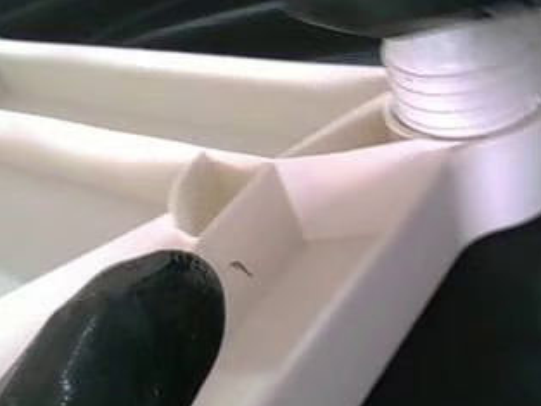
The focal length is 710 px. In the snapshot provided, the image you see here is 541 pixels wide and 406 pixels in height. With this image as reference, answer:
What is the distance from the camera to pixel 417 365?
0.183 meters

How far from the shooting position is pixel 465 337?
185 mm

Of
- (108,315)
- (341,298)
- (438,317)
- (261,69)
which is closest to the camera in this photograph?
(108,315)

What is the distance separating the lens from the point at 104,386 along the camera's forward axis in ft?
0.232

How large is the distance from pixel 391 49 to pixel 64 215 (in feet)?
0.475

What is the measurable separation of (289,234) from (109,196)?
0.294 ft

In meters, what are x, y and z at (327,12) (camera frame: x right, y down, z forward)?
(0.013, -0.041, 0.156)

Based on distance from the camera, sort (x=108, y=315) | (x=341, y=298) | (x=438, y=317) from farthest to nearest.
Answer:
(x=438, y=317), (x=341, y=298), (x=108, y=315)

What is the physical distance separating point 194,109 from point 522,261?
146 millimetres

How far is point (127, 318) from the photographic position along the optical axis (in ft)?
0.250

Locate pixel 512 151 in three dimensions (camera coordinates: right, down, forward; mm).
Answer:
(66, -14, 188)

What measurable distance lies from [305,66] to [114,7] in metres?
0.242

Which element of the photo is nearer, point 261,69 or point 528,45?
point 528,45

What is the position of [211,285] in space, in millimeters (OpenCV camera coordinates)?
(-8, 12, 97)

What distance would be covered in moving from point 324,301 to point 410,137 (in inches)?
2.06

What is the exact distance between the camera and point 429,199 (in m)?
0.182

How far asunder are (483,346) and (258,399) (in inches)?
2.78

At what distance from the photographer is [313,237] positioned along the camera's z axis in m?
0.203

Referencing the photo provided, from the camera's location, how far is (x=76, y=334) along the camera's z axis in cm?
7.3

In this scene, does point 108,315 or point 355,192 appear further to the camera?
point 355,192

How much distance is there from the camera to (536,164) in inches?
7.59

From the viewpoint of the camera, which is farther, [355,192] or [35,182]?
[35,182]

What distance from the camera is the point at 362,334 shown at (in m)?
0.167
